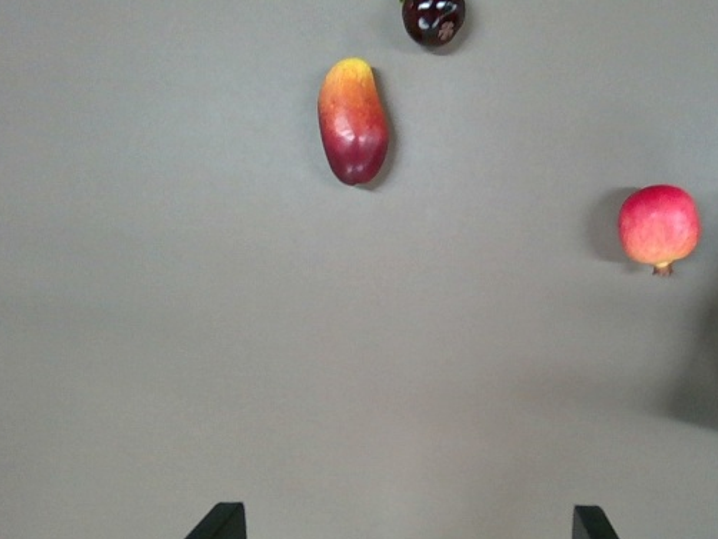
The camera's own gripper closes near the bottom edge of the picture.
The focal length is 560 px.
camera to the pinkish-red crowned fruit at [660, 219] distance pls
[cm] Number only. 51.1
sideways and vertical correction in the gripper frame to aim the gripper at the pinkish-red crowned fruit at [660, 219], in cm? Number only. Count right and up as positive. [21.0, 12.9]
